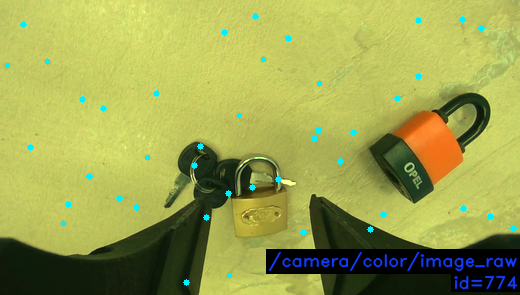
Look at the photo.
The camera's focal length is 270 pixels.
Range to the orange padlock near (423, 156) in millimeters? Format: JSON {"estimate_mm": 157}
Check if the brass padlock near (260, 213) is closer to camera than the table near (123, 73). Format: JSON {"estimate": false}
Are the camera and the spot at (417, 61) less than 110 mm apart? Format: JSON {"estimate": false}
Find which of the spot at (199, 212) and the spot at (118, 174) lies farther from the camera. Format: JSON {"estimate": "spot at (118, 174)"}
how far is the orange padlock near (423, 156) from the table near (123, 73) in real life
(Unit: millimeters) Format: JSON {"estimate_mm": 181}
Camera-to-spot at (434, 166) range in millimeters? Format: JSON {"estimate_mm": 160}
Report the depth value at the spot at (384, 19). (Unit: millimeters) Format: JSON {"estimate_mm": 149}
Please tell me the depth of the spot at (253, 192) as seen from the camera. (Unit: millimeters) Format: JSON {"estimate_mm": 175}
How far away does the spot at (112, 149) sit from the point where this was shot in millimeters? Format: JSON {"estimate_mm": 165}
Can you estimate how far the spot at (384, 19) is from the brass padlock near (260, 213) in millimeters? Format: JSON {"estimate_mm": 137}
